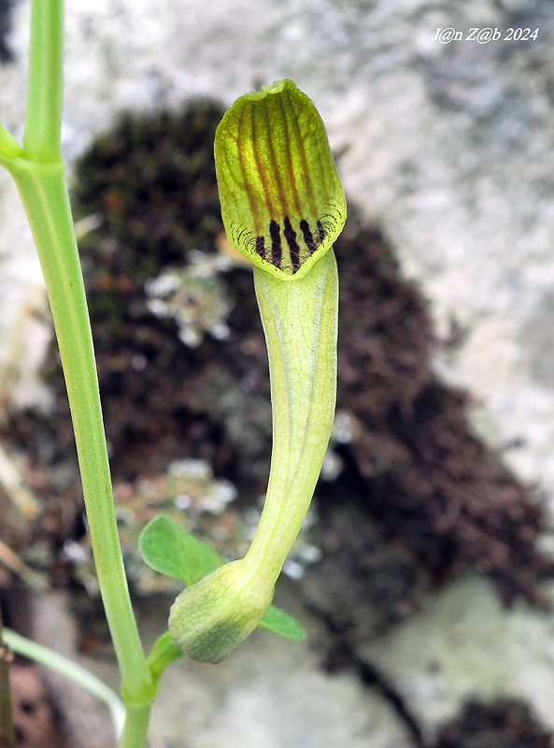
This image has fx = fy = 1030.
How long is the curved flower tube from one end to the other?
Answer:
4.0 cm.
